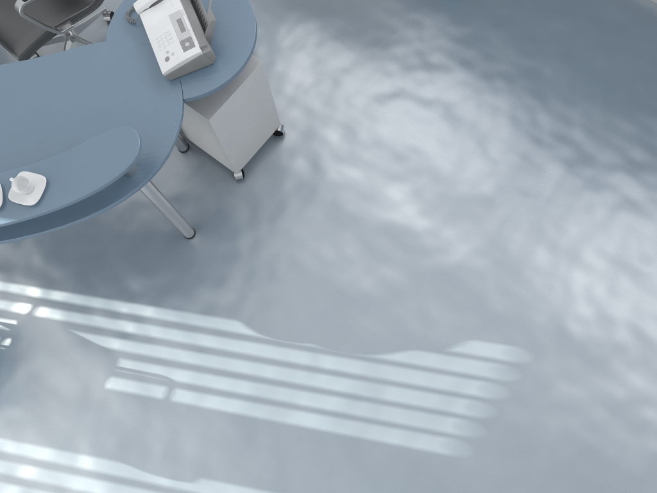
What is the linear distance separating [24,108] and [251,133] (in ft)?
3.17

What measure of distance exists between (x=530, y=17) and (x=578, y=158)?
87 centimetres

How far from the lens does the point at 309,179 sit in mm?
2914

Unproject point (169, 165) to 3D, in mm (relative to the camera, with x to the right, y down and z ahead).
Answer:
(-834, -423, 2988)

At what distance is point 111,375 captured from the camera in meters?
2.68

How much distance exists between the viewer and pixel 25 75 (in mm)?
2302

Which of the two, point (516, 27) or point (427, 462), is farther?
point (516, 27)

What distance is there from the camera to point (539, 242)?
8.97ft

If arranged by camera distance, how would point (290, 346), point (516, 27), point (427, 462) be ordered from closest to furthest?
point (427, 462)
point (290, 346)
point (516, 27)

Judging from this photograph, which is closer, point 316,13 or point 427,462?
point 427,462

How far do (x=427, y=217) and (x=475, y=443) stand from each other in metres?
1.07

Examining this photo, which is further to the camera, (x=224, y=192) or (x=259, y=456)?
(x=224, y=192)

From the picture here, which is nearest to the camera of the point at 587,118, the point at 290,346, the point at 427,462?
the point at 427,462

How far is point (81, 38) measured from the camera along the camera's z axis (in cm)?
313

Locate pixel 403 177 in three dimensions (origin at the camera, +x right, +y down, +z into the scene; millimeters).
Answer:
(382, -350, 2884)

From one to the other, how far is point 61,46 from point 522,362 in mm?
3013

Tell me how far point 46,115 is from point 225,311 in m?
1.14

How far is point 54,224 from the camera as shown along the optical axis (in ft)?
6.87

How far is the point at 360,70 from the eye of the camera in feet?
10.1

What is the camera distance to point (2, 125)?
2.24 metres

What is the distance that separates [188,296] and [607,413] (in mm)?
1981

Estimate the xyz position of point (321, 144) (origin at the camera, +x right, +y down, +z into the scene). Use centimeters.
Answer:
(-4, -53, 297)

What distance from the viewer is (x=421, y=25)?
3149 millimetres
